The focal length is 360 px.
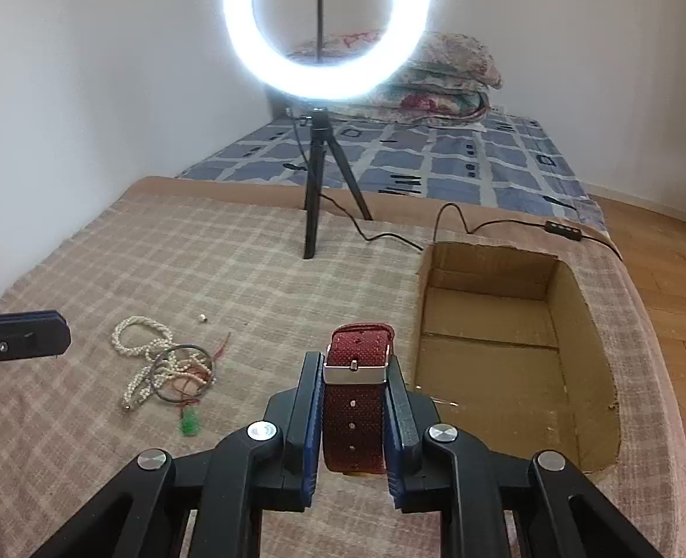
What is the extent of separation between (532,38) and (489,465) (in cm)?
168.3

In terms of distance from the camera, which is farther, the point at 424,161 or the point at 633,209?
the point at 633,209

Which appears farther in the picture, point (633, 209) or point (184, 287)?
point (633, 209)

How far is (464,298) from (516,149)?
785 millimetres

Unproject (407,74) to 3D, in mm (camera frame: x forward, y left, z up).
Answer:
(1007, -207, 648)

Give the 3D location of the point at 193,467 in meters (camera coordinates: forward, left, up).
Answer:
(0.070, 0.034, -0.043)

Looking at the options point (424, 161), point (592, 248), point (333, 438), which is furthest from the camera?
point (424, 161)

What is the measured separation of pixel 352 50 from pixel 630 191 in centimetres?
148.1

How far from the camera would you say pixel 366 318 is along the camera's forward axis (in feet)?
1.291

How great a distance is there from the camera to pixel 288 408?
0.088 meters

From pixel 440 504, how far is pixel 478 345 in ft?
0.991

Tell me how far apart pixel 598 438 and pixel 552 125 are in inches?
61.90

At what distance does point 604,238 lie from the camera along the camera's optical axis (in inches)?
20.22

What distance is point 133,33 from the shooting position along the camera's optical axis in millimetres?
554

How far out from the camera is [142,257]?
0.500 m

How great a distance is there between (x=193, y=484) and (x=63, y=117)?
0.732 meters

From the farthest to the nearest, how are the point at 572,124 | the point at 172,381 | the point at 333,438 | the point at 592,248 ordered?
the point at 572,124 → the point at 592,248 → the point at 172,381 → the point at 333,438

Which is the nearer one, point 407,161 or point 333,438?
point 333,438

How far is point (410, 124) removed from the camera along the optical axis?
43.46 inches

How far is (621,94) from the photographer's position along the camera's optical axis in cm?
109.6

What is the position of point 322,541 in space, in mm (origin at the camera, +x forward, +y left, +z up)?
(210, 15, -190)

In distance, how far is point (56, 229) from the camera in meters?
0.534

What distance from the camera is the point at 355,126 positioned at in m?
1.096
